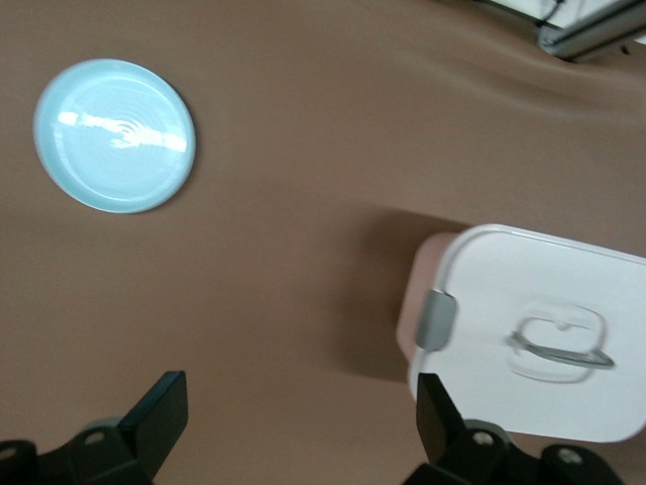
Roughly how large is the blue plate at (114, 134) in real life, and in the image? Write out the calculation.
Actual size ≈ 18.5 cm
Edge pixels: (81, 202), (147, 70)
Size in the image = √((147 − 81)² + (202 − 70)²) = 148 px
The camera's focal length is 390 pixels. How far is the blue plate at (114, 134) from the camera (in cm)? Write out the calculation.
Distance = focal length × actual size / size in the image = 390 × 18.5 / 148 = 48.8 cm
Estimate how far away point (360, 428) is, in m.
0.608
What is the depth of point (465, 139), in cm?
55.9
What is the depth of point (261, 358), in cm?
56.9
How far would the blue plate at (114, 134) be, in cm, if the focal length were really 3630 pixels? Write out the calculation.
Distance = focal length × actual size / size in the image = 3630 × 18.5 / 148 = 453.8 cm
